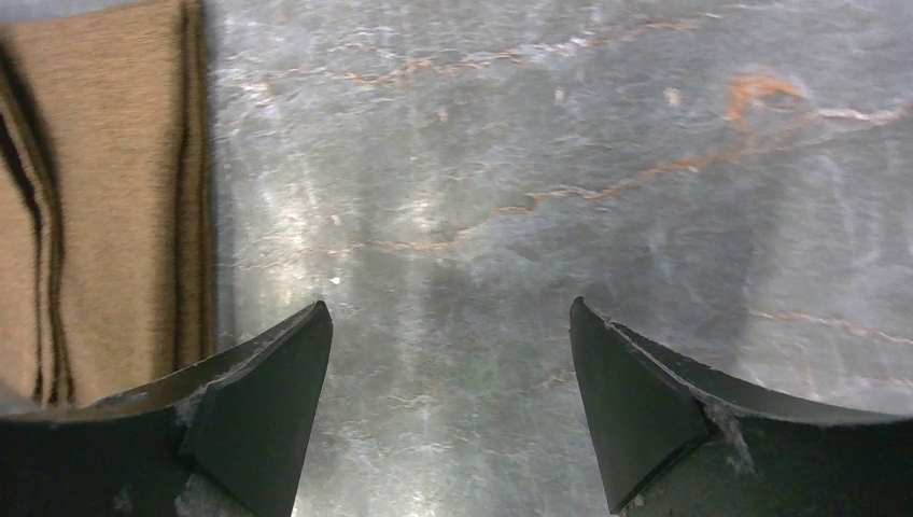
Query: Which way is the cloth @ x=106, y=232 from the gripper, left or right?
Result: Left, judging by the image.
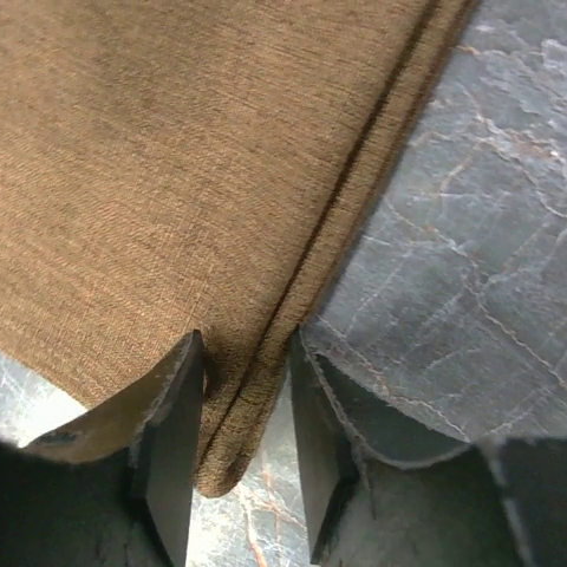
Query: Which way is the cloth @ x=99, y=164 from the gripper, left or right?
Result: Left, judging by the image.
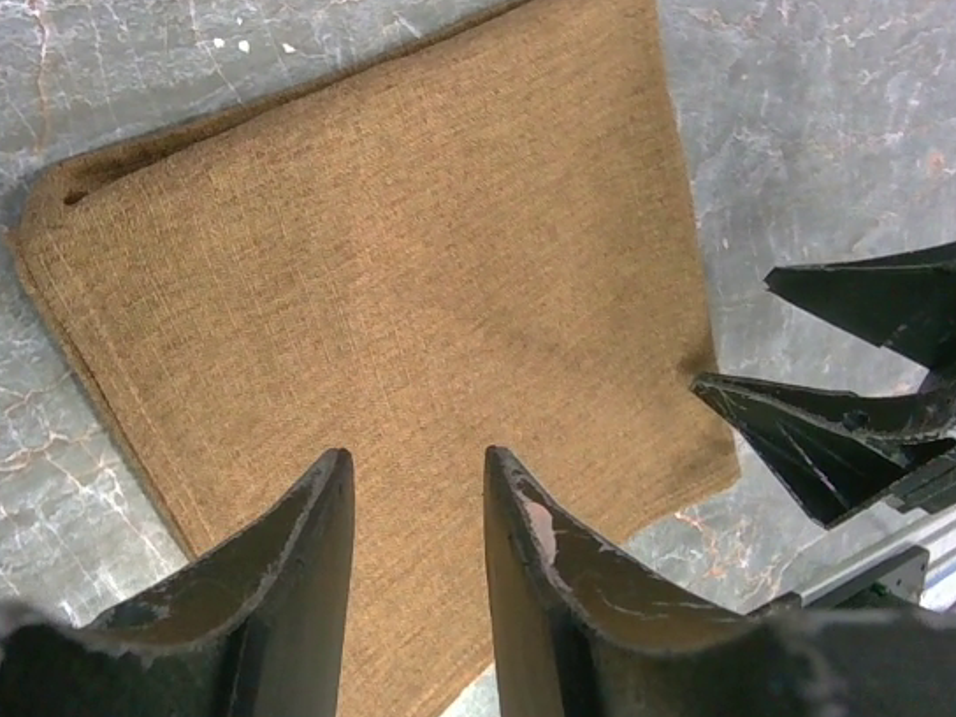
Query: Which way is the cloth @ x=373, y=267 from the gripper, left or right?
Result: Left, judging by the image.
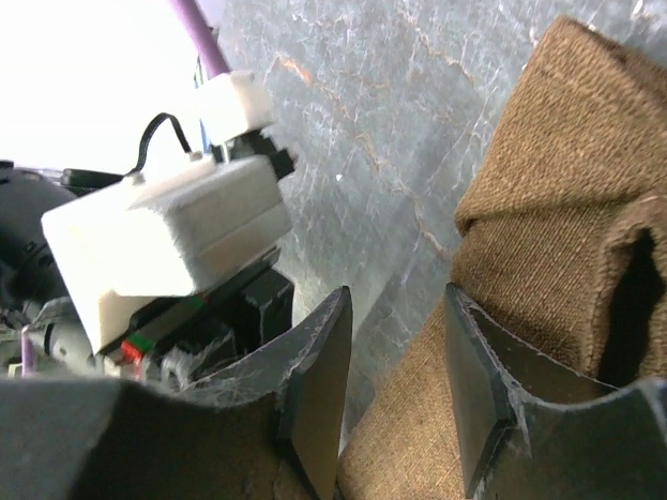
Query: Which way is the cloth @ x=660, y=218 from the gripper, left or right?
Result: Right, judging by the image.
